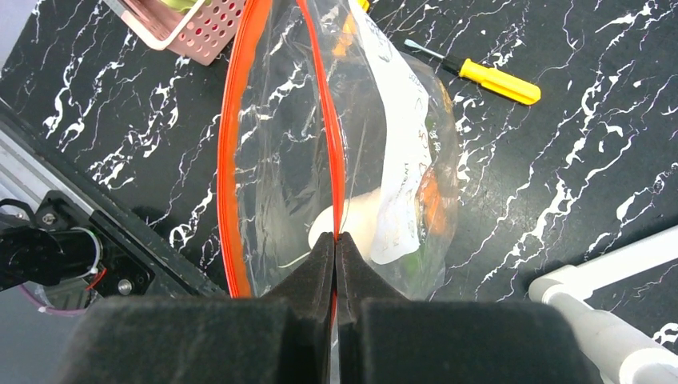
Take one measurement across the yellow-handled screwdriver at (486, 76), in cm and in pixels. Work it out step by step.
Real size: about 15.0 cm
Endpoints: (404, 42), (539, 99)
Size in pixels = sqrt((539 - 404)^2 + (99 - 42)^2) = 147 px
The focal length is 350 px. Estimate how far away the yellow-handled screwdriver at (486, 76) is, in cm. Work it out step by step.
Depth = focal length * real size / size in pixels = 350 * 15.0 / 147 = 35.7 cm
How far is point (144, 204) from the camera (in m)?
0.449
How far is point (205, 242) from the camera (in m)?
0.431
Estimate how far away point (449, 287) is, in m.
0.372
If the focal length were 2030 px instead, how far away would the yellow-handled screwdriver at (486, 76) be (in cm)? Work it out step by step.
Depth = focal length * real size / size in pixels = 2030 * 15.0 / 147 = 207.1 cm
